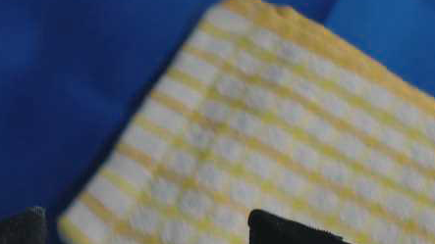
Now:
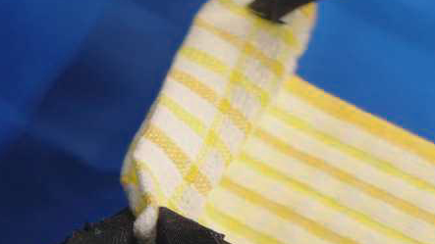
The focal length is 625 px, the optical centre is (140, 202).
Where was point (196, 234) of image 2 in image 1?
on the gripper
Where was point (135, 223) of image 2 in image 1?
on the gripper
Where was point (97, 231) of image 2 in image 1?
on the gripper
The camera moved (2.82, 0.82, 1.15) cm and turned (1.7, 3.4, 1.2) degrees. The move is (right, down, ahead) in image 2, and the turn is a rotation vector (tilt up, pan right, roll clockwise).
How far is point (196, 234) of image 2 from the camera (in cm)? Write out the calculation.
Match in image 1: it moves with the camera, so can't triangulate
Depth by eye: about 13.3 cm
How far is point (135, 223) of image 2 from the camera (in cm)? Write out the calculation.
Match in image 1: it moves with the camera, so can't triangulate
Depth by eye: about 14.6 cm
